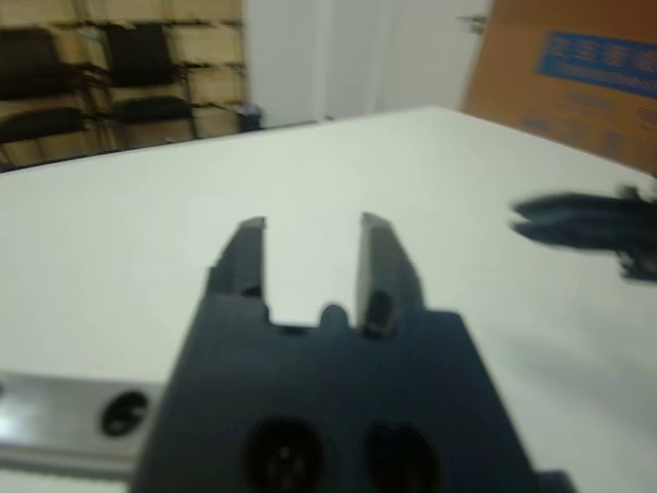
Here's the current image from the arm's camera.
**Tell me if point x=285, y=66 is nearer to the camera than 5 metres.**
yes

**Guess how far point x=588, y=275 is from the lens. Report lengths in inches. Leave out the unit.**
11.7

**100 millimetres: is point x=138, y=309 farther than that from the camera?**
yes

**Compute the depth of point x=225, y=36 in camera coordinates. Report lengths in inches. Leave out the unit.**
97.4

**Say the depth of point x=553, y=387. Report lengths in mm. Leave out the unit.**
202

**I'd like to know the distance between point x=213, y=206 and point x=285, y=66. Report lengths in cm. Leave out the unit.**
276.8

